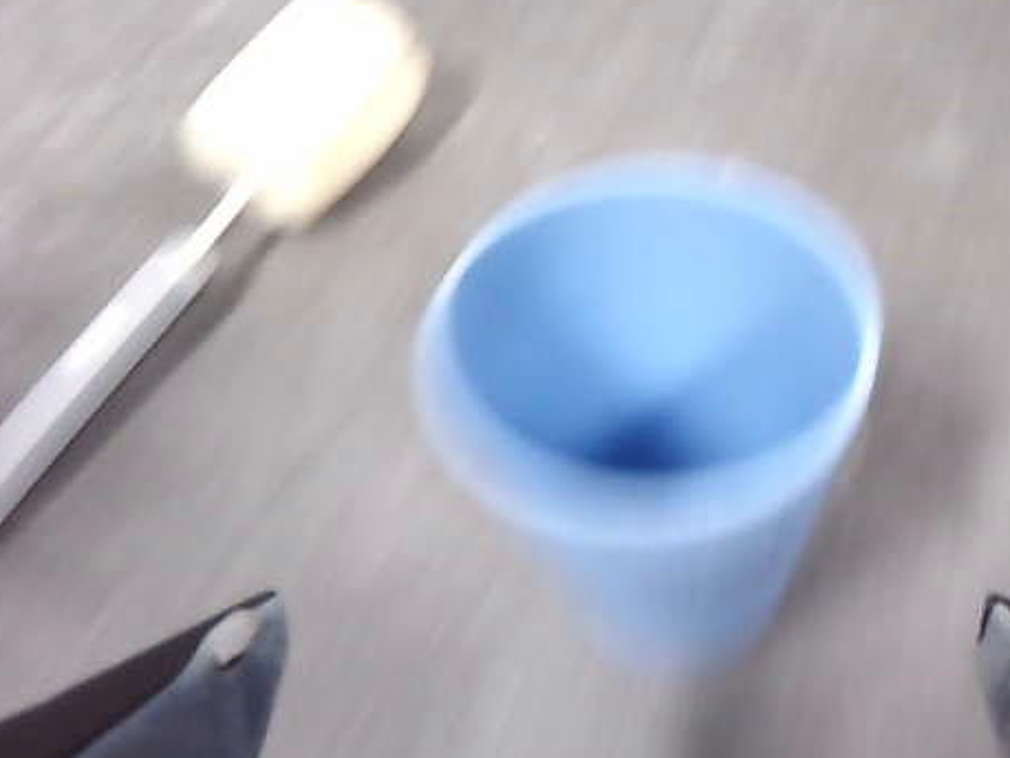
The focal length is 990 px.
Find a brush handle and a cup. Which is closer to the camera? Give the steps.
Brush handle: at (49, 417), depth ≈ 30.7 cm
Cup: at (647, 351), depth ≈ 22.2 cm
Comparison: 22.2 < 30.7
Closer: cup
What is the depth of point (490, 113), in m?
0.378
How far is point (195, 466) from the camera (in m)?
0.299
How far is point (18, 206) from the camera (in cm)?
36.9
